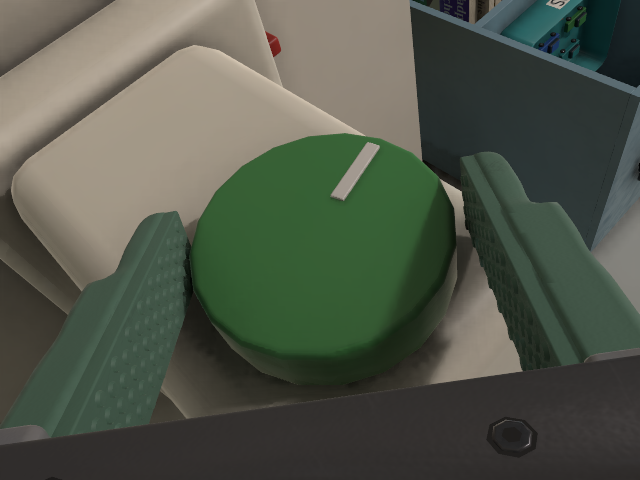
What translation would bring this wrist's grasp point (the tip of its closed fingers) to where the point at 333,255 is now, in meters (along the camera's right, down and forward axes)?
(0.003, 0.010, -0.014)

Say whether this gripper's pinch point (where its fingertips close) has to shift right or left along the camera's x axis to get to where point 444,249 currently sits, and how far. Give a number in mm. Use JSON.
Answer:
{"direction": "right", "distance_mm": 28}

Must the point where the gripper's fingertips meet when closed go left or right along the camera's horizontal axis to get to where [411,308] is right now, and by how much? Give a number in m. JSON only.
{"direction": "right", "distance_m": 0.019}

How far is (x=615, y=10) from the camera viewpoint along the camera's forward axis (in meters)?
1.374

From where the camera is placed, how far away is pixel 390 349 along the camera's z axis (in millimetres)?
131

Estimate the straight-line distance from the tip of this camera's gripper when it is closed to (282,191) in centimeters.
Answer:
1.2

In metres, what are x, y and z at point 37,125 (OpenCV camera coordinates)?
(-0.109, -0.044, 0.224)

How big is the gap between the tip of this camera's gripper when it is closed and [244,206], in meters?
0.021

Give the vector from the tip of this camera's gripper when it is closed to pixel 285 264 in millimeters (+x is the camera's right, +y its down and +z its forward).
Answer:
(-9, 12, -13)

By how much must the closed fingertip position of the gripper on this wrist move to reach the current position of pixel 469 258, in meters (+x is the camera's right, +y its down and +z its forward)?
(0.039, 0.011, 0.001)

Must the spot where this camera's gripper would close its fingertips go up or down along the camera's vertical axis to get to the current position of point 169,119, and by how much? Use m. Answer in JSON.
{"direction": "up", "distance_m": 0.038}

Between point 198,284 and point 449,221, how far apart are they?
6.3 cm

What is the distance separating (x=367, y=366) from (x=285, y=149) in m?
0.065

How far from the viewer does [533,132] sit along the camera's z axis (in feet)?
3.953

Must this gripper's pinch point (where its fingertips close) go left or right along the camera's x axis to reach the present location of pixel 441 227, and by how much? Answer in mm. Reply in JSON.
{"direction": "right", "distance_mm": 28}

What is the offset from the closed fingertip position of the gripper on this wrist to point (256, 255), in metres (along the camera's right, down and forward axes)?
(-0.016, 0.010, -0.010)

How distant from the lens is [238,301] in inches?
5.37

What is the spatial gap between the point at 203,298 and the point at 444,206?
62mm

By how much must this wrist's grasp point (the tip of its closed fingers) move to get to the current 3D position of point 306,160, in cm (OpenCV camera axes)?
(-0.4, -1.6, 0.5)

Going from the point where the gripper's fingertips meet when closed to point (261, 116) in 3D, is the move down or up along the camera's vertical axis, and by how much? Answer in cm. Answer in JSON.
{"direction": "up", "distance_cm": 3.7}
